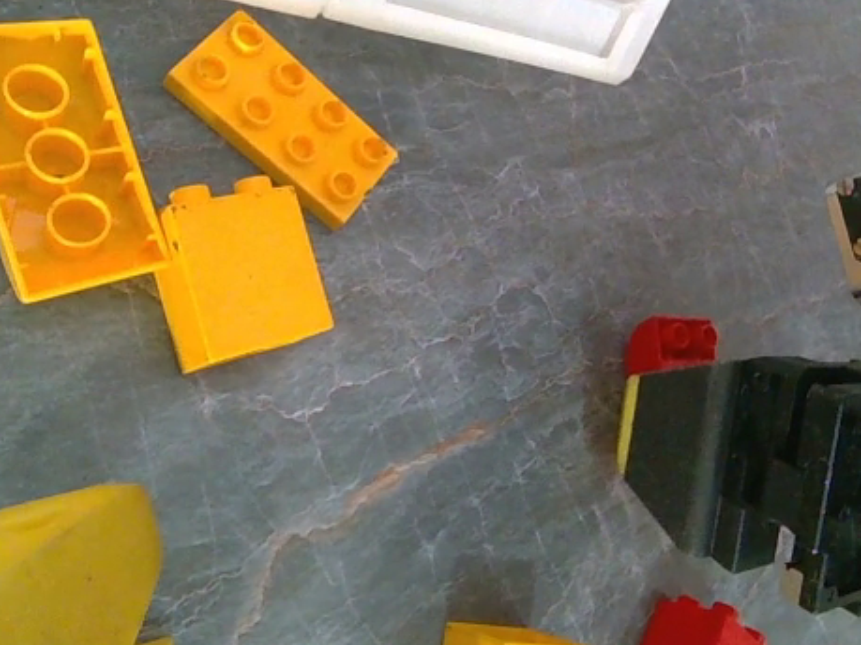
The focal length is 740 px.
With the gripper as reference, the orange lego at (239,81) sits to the left.
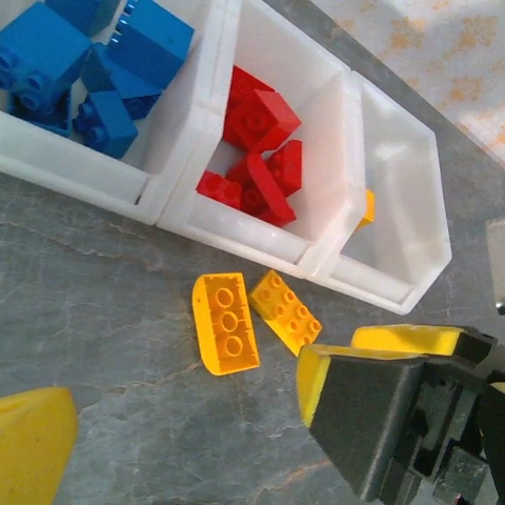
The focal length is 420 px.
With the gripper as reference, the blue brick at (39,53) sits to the left.
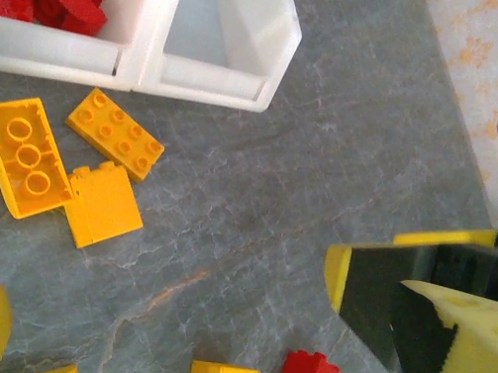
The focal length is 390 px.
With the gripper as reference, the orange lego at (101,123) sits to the left.
